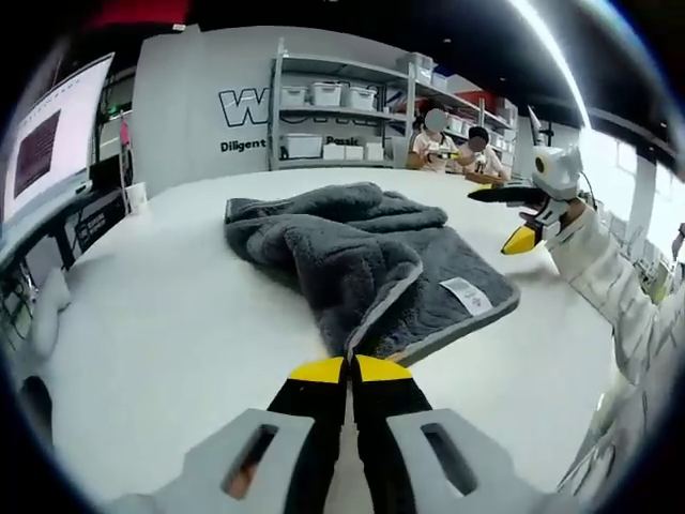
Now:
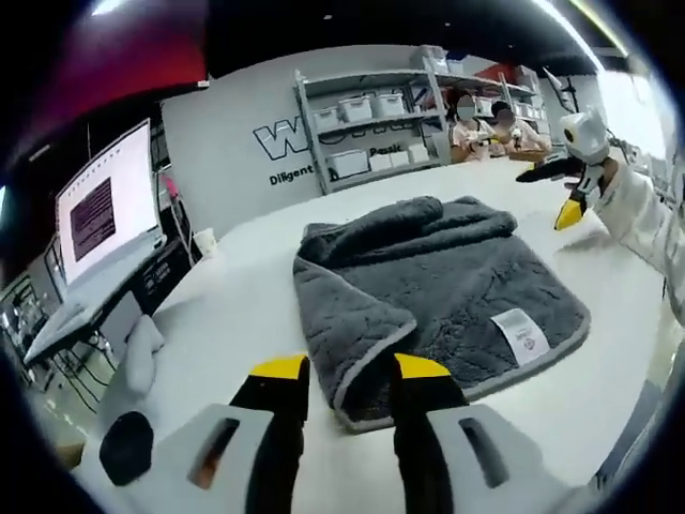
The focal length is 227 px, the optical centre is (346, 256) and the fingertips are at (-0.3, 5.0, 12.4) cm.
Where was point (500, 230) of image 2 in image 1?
[436, 222]
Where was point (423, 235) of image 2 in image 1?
[368, 217]
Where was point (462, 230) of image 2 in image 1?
[402, 218]
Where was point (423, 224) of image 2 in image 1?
[368, 207]
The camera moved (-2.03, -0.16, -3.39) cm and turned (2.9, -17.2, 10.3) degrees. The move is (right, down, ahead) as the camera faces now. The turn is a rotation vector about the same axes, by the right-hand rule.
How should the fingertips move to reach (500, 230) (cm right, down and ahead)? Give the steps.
In image 1: (436, 222)
Lens distortion: too large to triangulate
Estimated depth ~ 25.6 cm
Right of the camera ~ 21.0 cm
Down from the camera ~ -3.5 cm
Offset = (right, down, depth) - fingertips = (21.0, -3.5, 25.6) - (-0.3, 5.0, 12.4) = (21.3, -8.5, 13.2) cm
If I closed now, would that point be between the fingertips? no
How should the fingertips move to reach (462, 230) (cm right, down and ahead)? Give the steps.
In image 1: (402, 218)
Lens distortion: too large to triangulate
Estimated depth ~ 28.2 cm
Right of the camera ~ 16.1 cm
Down from the camera ~ -3.6 cm
Offset = (right, down, depth) - fingertips = (16.1, -3.6, 28.2) - (-0.3, 5.0, 12.4) = (16.4, -8.6, 15.8) cm
If I closed now, would that point be between the fingertips? no
